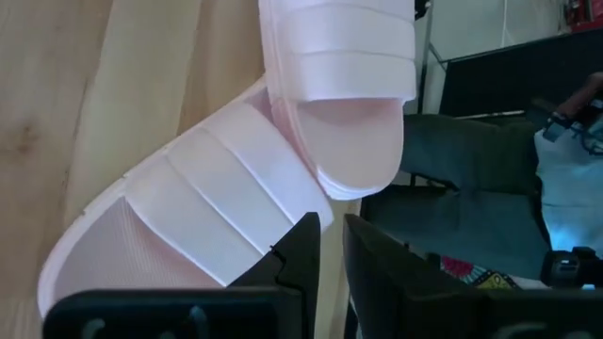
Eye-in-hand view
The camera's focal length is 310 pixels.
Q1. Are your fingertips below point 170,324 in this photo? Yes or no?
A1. no

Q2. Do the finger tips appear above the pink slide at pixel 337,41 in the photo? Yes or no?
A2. no

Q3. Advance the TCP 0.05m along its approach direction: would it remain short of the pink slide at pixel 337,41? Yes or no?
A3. yes

